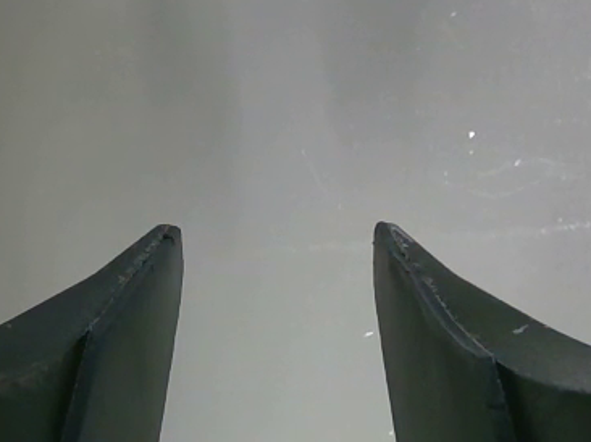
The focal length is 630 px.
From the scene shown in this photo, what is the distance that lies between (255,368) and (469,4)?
0.563 feet

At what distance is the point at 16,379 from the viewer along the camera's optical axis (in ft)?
0.200

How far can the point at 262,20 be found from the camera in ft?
0.725

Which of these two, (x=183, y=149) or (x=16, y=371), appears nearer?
(x=16, y=371)

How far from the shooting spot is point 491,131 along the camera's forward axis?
0.236 metres

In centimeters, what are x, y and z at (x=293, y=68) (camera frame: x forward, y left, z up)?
(22.8, 0.1, 5.6)

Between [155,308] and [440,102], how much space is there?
0.151 meters

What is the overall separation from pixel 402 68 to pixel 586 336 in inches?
5.45

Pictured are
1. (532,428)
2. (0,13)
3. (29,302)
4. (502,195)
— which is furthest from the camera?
(29,302)

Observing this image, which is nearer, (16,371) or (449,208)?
(16,371)

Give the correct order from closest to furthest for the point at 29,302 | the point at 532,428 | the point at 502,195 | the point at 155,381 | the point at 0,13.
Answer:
the point at 532,428 < the point at 155,381 < the point at 0,13 < the point at 502,195 < the point at 29,302

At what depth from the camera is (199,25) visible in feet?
0.728

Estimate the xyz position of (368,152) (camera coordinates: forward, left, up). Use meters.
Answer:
(0.240, -0.028, 0.026)

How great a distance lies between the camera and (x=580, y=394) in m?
0.050

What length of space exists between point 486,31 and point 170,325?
0.512 feet

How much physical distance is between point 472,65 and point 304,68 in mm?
61

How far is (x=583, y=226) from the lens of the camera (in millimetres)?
251

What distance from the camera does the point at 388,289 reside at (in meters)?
0.134

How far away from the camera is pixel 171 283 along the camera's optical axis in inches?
5.39

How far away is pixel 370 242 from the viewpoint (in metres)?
0.255

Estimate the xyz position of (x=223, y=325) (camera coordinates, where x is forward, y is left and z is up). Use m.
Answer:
(0.271, 0.031, -0.043)

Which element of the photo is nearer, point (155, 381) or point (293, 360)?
point (155, 381)

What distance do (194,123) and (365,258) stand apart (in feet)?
0.285
